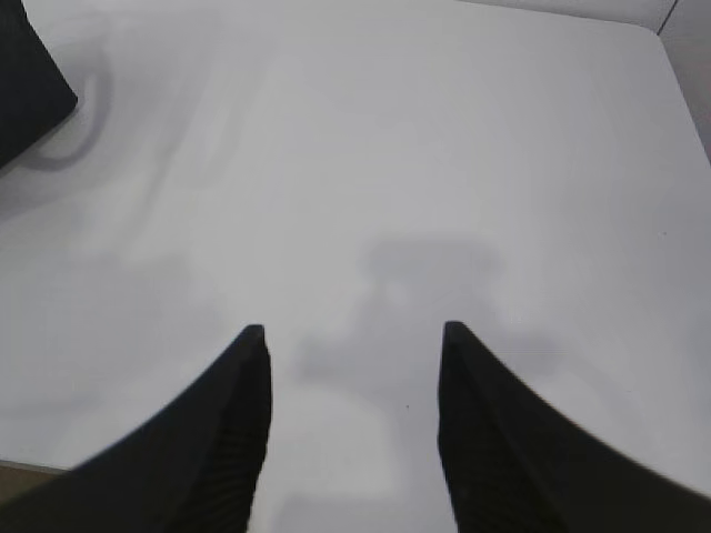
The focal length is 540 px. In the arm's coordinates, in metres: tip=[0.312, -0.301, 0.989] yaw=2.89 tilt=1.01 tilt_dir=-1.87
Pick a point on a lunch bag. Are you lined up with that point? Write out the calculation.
Lunch bag: at (28, 78)
Spot straight below the gripper: (318, 514)
Offset right in the image ~ -0.240 m
Offset up in the image ~ 0.318 m
Image right, in the arm's axes = (cos(yaw), sin(yaw)) = (cos(2.89), sin(2.89)) = (-0.969, 0.249)
Image up, in the arm's axes = (-sin(yaw), cos(yaw)) = (-0.249, -0.969)
Move = offset right * image right + offset up * image up = -0.240 * (-0.969, 0.249) + 0.318 * (-0.249, -0.969) = (0.153, -0.368) m
Target = tip + move = (0.312, -0.301) + (0.153, -0.368) = (0.465, -0.669) m
Distance to move = sqrt(0.153**2 + (-0.368)**2) = 0.399 m
Lined up (within 0.02 m)? 0.399 >= 0.02, so no
